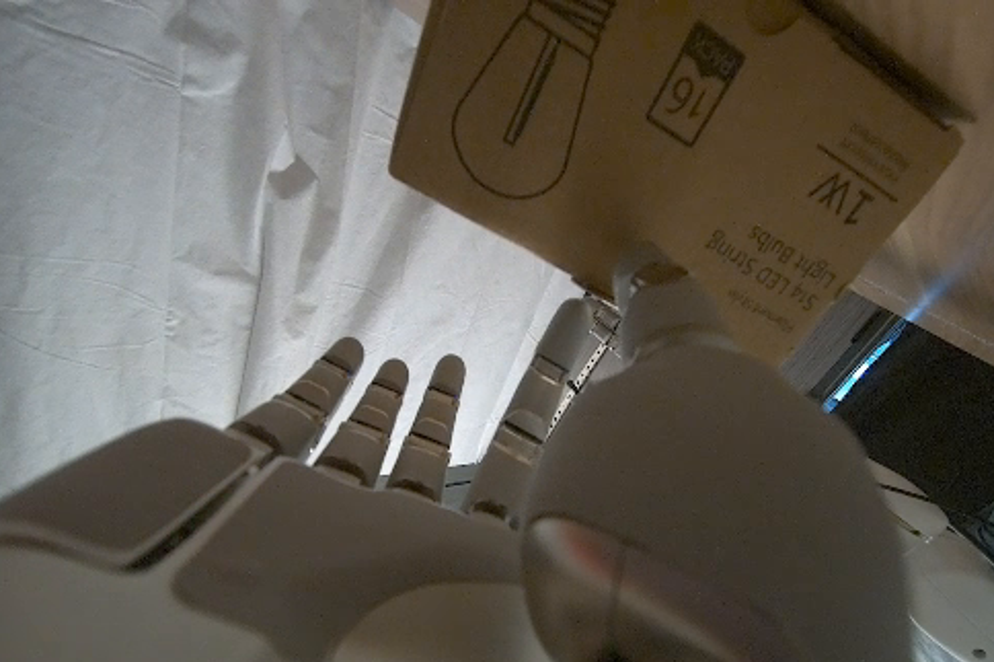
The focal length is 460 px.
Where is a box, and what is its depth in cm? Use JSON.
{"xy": [652, 124], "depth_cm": 12.9}
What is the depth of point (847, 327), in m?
1.678
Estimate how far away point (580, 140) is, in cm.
13.0
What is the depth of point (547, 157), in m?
0.132
